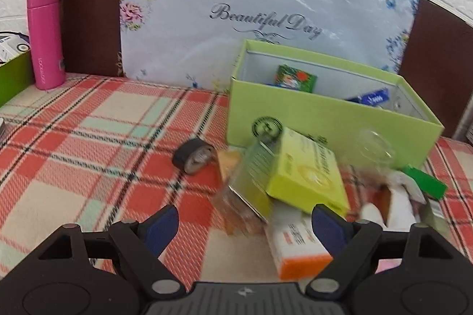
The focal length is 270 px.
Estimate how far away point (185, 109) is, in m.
0.378
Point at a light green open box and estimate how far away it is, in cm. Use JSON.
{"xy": [321, 118], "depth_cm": 29.4}
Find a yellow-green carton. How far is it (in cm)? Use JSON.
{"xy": [306, 173], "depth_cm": 21.8}
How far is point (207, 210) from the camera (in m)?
0.251
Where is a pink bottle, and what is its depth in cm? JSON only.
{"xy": [46, 35], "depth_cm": 34.3}
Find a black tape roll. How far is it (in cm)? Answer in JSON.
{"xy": [192, 156], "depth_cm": 27.5}
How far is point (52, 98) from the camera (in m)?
0.358
